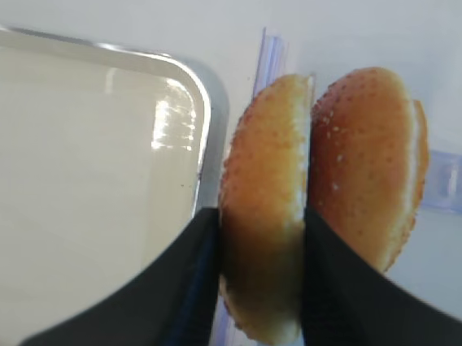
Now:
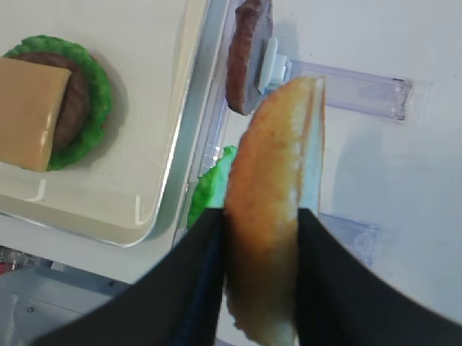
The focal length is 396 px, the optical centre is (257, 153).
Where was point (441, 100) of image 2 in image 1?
out of view
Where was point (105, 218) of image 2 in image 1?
out of view
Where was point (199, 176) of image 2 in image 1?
out of view
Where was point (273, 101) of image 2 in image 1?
moved
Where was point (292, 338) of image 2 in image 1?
moved
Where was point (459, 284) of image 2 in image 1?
out of view
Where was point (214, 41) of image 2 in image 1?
hidden
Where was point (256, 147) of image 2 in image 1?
moved
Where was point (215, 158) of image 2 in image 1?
out of view
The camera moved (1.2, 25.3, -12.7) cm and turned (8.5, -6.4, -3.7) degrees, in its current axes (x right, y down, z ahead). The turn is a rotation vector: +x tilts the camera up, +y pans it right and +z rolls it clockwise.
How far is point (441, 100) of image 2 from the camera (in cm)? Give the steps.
Match in image 1: out of view, so can't triangulate
Estimated depth ~ 33.2 cm
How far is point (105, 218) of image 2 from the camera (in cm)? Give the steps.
Match in image 1: out of view, so can't triangulate
Estimated depth ~ 36.5 cm
